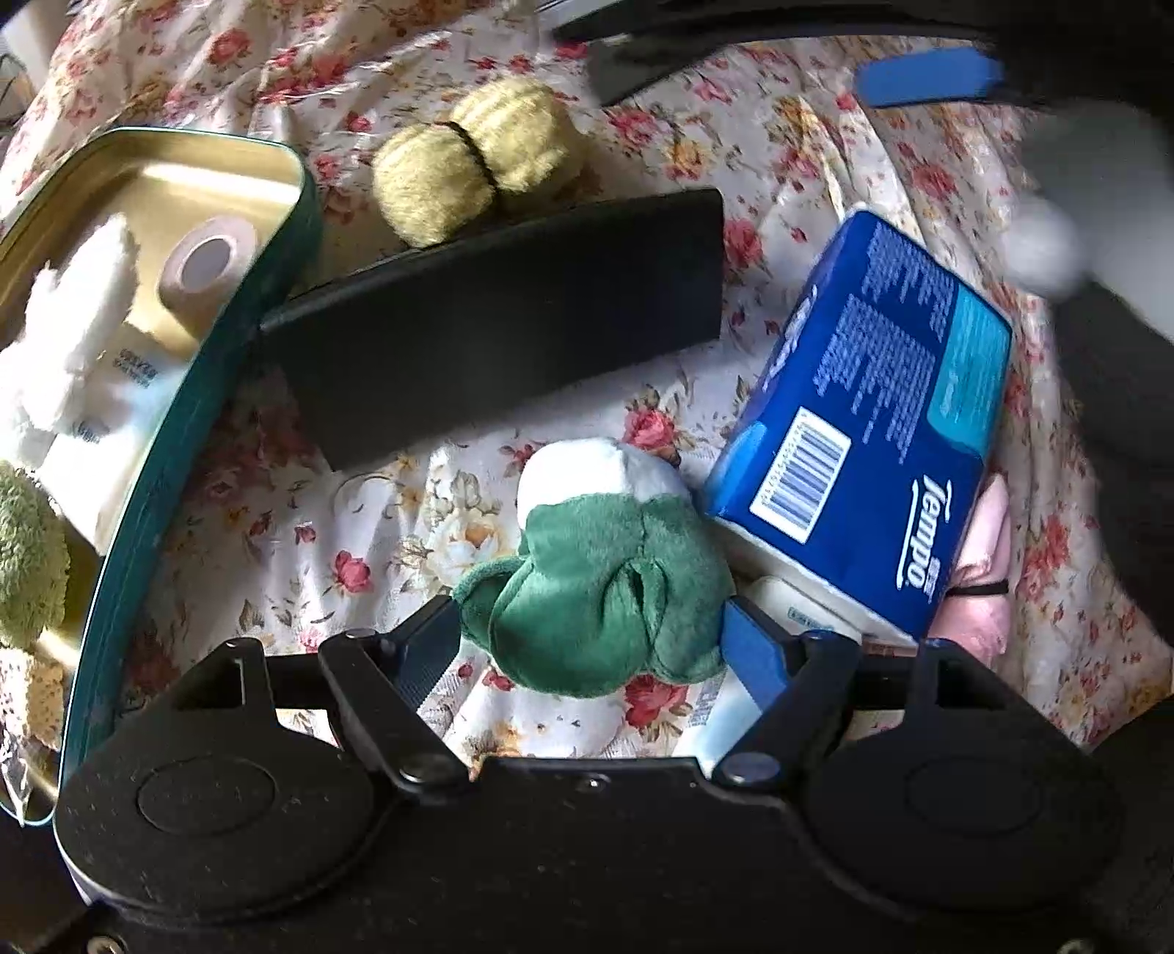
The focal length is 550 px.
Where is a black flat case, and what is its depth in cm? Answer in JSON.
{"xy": [500, 331], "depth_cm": 17.9}
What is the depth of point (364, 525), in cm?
18.4
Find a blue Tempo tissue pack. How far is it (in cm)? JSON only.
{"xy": [866, 410], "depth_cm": 17.1}
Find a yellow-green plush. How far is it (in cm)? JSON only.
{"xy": [469, 161], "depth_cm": 18.0}
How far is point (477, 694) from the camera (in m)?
0.17
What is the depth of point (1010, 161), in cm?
30.7
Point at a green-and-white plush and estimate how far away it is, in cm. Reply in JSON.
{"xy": [602, 572], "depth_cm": 13.7}
